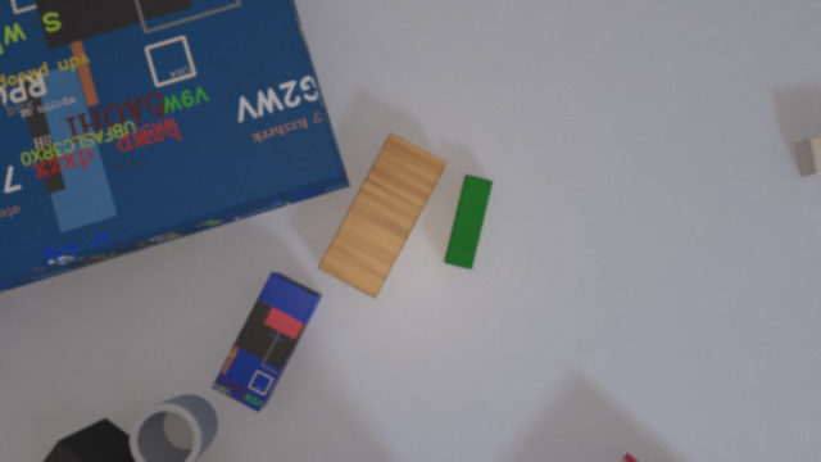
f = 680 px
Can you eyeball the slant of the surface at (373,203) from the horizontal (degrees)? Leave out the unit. 0
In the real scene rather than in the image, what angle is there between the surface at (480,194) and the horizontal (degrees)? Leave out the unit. 0
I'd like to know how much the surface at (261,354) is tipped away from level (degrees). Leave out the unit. 0
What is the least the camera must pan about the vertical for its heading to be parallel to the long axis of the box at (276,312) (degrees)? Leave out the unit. 28
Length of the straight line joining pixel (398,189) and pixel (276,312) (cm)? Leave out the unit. 10
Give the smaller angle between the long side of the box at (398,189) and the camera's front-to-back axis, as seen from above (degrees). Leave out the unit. 29
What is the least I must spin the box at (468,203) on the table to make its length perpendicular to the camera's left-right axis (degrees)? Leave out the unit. 15
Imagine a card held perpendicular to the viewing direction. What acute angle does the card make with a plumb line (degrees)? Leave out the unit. 87
